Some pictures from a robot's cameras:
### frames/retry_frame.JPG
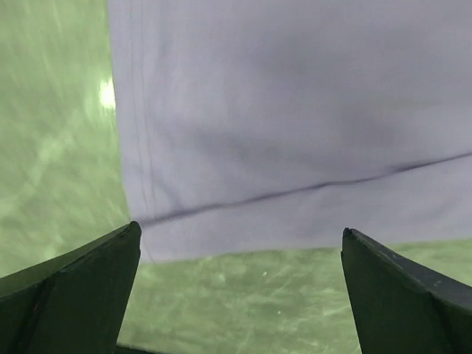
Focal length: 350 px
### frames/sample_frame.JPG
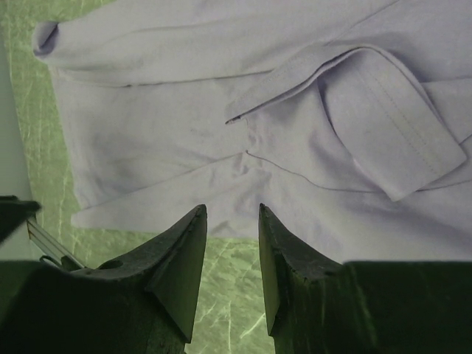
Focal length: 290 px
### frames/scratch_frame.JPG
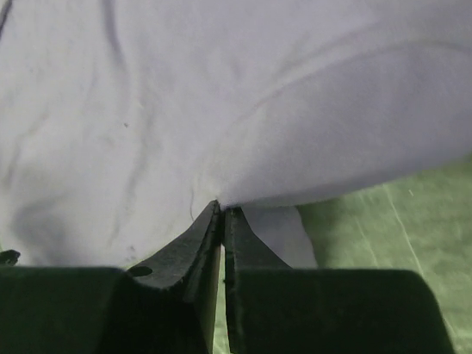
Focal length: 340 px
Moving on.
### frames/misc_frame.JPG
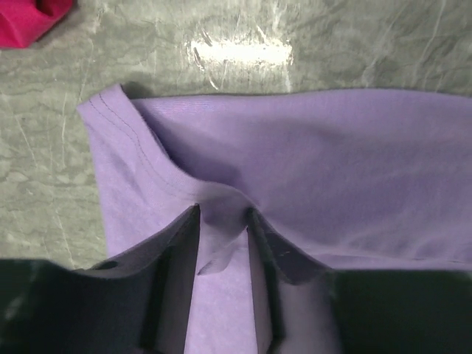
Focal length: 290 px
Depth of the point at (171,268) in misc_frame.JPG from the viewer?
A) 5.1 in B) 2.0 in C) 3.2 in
C
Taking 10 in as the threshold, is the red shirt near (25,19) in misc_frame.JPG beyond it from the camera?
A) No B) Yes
A
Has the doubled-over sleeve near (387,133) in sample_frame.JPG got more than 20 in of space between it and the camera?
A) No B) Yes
A
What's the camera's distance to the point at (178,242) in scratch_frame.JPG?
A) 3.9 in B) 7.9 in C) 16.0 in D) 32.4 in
A
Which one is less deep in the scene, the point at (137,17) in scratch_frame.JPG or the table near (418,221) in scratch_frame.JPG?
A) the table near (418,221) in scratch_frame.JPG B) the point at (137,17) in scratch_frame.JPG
A
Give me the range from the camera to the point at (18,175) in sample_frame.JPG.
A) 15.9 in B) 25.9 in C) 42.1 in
B
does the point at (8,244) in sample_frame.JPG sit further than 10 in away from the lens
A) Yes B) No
A
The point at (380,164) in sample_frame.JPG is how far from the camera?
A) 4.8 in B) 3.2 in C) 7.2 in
C
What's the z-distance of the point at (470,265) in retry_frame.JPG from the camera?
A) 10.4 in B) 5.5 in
A
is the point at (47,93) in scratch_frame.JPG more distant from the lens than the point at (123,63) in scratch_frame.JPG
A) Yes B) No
A
